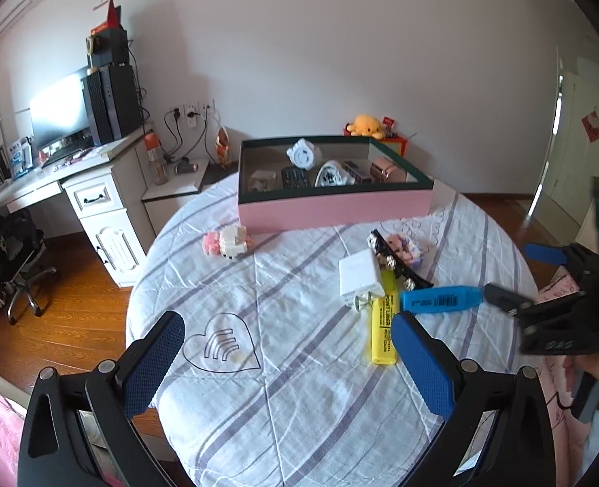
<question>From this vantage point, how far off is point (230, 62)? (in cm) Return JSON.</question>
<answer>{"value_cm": 100.3}</answer>
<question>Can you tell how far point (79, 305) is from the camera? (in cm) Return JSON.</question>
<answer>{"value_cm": 97.2}</answer>
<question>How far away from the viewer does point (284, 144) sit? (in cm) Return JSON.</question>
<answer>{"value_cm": 47.4}</answer>
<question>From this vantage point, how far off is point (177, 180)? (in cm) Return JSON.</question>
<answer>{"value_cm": 108.5}</answer>
